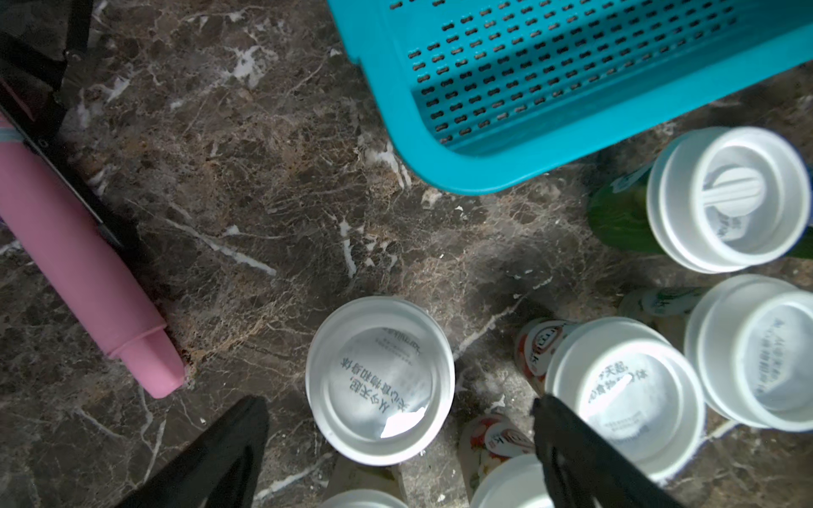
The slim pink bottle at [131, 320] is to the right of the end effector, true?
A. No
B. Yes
A. No
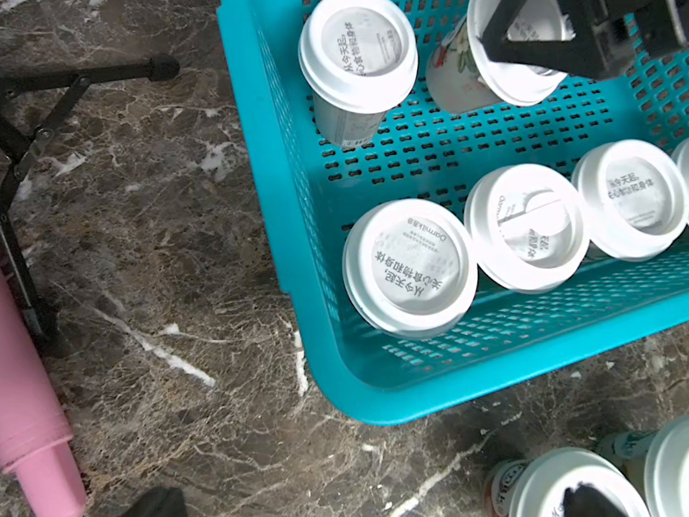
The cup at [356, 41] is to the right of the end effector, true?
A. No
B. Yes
A. No
